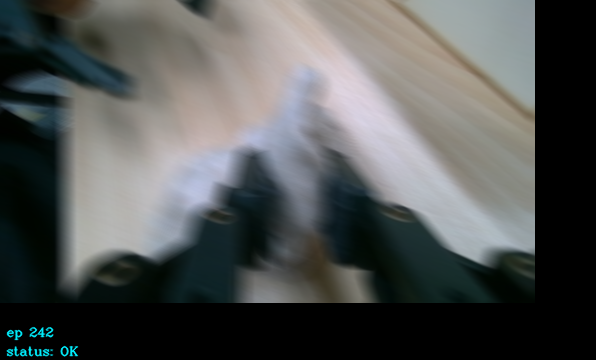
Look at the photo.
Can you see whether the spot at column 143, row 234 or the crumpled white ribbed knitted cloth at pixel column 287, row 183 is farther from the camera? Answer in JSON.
{"answer": "spot at column 143, row 234"}
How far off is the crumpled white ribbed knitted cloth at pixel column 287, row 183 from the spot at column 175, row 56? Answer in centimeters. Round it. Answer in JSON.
{"answer_cm": 16}
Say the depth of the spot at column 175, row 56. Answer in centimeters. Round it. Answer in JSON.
{"answer_cm": 20}
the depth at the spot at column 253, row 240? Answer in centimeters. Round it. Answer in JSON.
{"answer_cm": 7}
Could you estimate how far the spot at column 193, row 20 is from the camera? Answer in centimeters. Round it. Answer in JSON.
{"answer_cm": 22}
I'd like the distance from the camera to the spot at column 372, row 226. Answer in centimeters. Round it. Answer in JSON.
{"answer_cm": 6}
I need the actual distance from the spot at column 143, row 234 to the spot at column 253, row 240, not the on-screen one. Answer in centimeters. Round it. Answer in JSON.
{"answer_cm": 9}
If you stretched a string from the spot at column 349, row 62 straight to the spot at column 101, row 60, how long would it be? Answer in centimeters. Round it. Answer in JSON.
{"answer_cm": 20}
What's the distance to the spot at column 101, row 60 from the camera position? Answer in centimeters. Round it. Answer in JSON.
{"answer_cm": 23}
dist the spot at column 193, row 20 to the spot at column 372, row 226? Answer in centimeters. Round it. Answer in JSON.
{"answer_cm": 21}
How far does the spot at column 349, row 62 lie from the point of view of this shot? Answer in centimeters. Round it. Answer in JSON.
{"answer_cm": 16}
